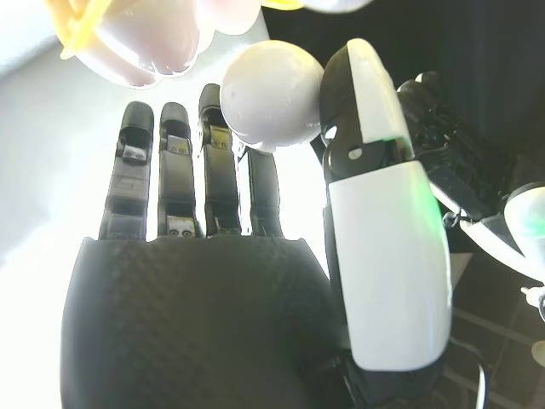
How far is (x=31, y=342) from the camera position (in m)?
0.286

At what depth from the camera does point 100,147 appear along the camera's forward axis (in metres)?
0.287

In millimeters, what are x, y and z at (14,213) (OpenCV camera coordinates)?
(-257, -6, 254)

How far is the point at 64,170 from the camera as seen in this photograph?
0.274m

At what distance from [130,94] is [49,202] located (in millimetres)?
143

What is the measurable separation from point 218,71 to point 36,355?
1.309 ft

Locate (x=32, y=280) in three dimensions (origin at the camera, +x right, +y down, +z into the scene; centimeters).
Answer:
(-25.8, 6.5, 27.6)

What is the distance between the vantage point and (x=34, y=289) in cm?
27.9

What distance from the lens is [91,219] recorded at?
0.296m

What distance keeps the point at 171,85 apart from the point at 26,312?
0.300 m

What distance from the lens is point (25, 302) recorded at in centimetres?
27.6

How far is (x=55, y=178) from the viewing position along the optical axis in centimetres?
27.1

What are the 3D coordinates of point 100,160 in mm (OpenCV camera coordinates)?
(-190, -64, 290)

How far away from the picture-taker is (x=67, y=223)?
28.5cm

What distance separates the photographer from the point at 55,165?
0.883 feet
